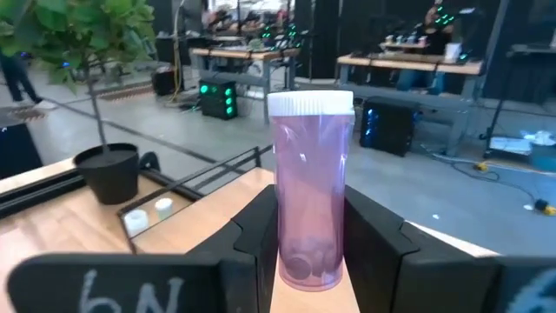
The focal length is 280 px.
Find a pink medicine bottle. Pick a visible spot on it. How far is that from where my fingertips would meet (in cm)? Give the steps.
Where the fingertips would meet: at (305, 201), depth ≈ 10.9 cm
Pink medicine bottle: at (310, 196), depth ≈ 8.5 cm
Forward = object depth − fingertip depth = 8.5 − 10.9 = -2.4 cm
Right of the fingertips ≈ -0.1 cm
Down from the fingertips ≈ -0.6 cm
Total distance = √(forward² + right² + down²) = √((-2.4)² + (-0.1)² + (-0.6)²) = 2.5 cm
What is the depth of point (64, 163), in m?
0.738
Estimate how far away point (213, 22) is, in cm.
402.6
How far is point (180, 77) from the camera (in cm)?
455.2
